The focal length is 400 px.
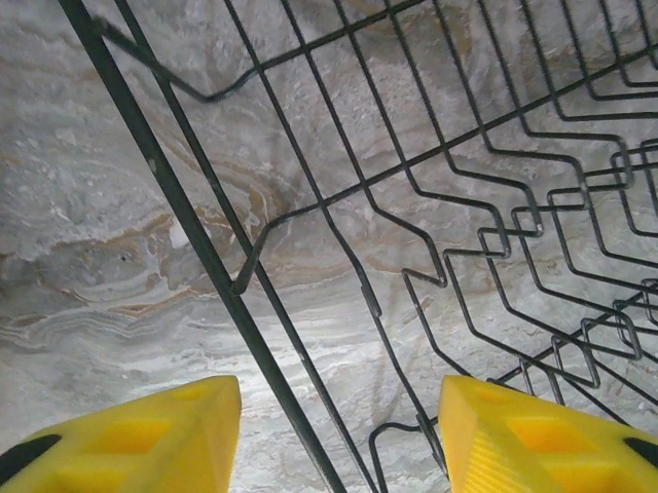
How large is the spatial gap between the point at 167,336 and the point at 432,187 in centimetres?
18.1

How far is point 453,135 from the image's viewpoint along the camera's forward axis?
251mm

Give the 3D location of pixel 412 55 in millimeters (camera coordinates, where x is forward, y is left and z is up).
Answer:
(240, -47, 114)

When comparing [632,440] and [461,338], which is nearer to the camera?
[632,440]

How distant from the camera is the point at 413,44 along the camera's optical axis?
23.9 centimetres

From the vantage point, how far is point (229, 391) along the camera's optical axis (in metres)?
0.085

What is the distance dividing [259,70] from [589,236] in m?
0.246

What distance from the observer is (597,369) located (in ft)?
0.971

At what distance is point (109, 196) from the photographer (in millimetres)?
213

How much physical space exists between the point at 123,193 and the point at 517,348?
26.8 cm

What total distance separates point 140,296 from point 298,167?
0.114 m

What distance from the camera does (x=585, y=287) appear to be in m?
0.286

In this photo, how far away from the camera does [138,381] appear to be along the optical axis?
0.744 feet

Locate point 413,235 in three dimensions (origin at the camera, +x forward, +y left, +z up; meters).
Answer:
(0.254, -0.050, 0.007)

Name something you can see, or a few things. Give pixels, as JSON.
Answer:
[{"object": "rack", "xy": [200, 248]}]

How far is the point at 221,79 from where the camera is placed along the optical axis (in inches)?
8.61

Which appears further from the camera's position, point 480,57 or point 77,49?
point 480,57

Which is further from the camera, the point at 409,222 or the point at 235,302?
the point at 409,222
